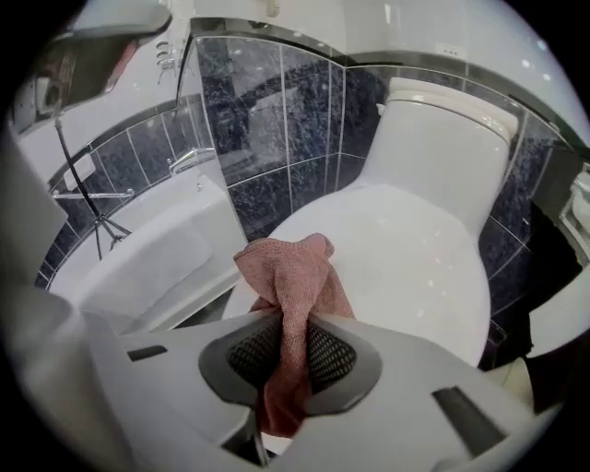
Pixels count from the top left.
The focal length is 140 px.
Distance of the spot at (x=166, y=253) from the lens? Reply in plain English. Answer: The spot at (x=166, y=253) is at a depth of 329 millimetres.
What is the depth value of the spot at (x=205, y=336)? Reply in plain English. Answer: The photo places the spot at (x=205, y=336) at a depth of 55 millimetres.
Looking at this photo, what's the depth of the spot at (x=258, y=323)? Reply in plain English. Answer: In camera coordinates, the spot at (x=258, y=323) has a depth of 78 millimetres.
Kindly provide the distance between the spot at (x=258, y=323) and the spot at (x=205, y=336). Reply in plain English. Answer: In the real scene, the spot at (x=258, y=323) and the spot at (x=205, y=336) are separated by 33 millimetres, point to point.
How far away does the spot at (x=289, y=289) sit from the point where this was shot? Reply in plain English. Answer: The distance between the lens and the spot at (x=289, y=289) is 100 millimetres.
